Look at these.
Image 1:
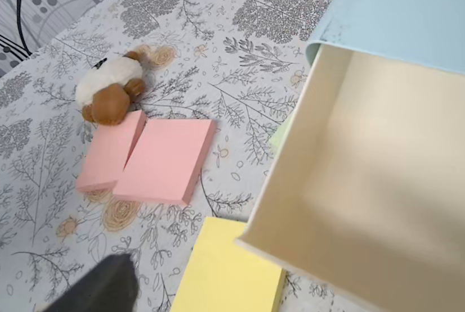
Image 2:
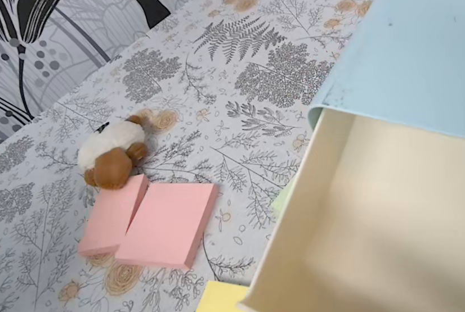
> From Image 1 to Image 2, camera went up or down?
up
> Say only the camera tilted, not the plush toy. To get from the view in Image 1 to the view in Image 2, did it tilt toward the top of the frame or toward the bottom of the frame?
toward the top of the frame
